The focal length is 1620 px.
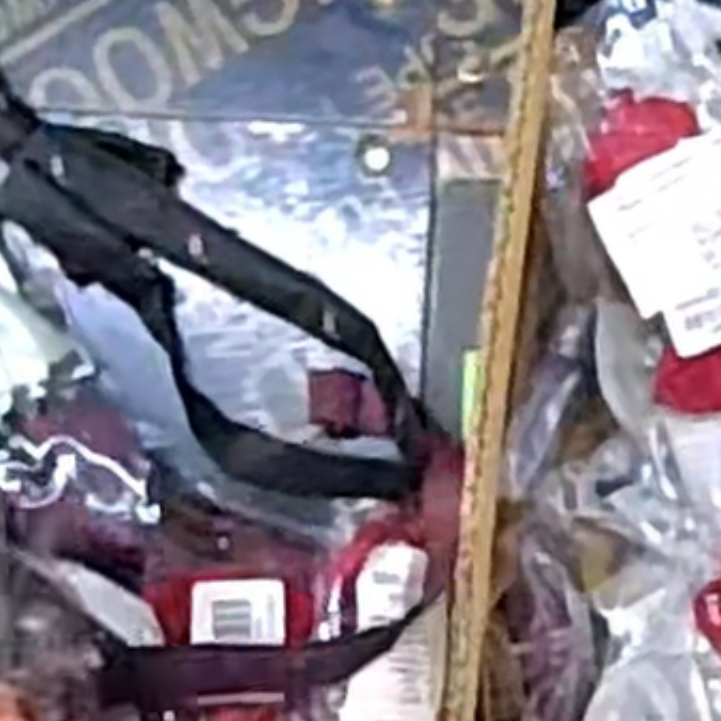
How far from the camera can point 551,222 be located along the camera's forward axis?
1.615 feet

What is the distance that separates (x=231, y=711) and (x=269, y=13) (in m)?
0.239

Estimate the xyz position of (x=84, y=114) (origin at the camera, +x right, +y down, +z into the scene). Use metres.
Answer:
(-0.094, -0.084, 0.572)

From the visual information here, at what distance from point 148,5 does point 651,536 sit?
0.826ft

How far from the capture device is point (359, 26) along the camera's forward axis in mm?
570

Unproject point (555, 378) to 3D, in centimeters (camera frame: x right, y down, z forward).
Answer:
(6.0, 0.6, 49.8)

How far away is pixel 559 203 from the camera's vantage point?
49.3 cm

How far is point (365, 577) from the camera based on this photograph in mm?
499

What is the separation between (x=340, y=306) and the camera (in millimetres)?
546

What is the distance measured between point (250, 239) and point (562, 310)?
0.389ft

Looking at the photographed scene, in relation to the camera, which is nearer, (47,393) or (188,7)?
(47,393)

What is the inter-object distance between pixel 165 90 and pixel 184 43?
1.7 cm

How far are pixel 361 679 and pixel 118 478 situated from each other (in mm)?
98

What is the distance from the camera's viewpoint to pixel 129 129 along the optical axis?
1.870 ft

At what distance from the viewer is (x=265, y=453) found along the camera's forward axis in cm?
53.1

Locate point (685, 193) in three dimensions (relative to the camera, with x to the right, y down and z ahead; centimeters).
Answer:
(9.5, -4.9, 46.9)

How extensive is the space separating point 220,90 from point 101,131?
4.3 cm

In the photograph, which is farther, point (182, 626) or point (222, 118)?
point (222, 118)

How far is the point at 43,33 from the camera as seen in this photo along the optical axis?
57.4 centimetres

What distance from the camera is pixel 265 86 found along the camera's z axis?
0.570 metres
